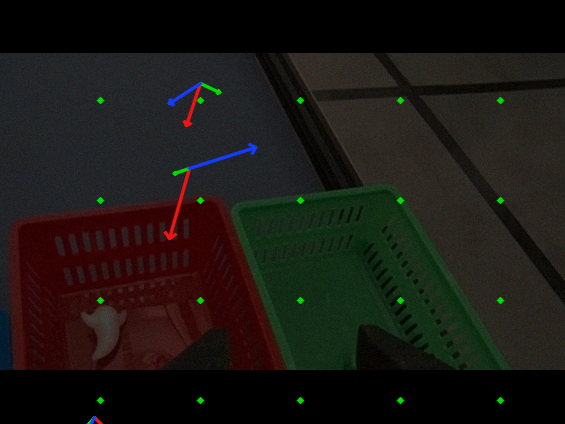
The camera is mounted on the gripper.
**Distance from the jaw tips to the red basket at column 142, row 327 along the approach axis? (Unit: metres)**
0.143 metres.

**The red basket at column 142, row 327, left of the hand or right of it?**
Left.

